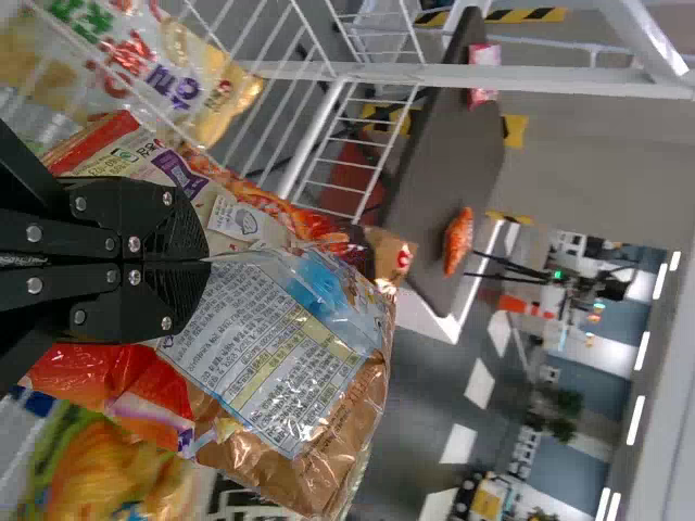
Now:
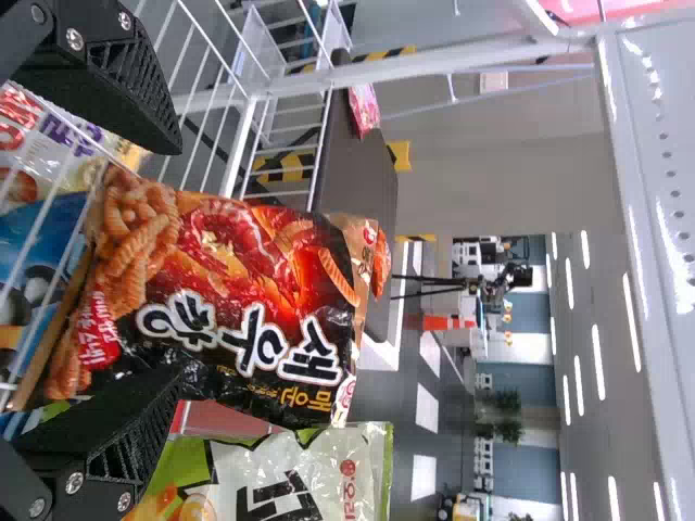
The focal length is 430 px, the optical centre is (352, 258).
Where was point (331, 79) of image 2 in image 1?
[420, 76]
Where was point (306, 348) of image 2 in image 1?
hidden
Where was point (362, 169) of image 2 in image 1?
[465, 141]
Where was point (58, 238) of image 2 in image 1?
hidden
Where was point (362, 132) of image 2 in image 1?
[474, 104]
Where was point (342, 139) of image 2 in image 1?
[450, 110]
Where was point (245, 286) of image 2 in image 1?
hidden
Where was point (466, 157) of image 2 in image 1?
[588, 147]
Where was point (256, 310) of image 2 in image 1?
hidden
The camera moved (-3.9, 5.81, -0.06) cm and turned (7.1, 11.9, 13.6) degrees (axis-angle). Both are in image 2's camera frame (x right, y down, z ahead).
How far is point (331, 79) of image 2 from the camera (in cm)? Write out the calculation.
Same point in image 1: (420, 76)
Lens distortion: small
Corrected for the turn = (420, 76) rotated by (-7.1, -11.9, -13.6) degrees = (293, 136)
Parallax in y = 136 − 79 = 57 px
Pixels from centre = 136 − 258 = -122 px
Depth = (focal length × move down − pixels from centre × move ahead) ÷ parallax = (430 × 5.81 − (-122) × (-0.06)) ÷ 57 = (2498.3 − 7.32) ÷ 57 = 2490.98 ÷ 57 = 43.7 cm
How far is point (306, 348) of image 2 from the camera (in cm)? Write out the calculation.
Same point in image 1: hidden, so can't triangulate
Depth ≈ 28.3 cm
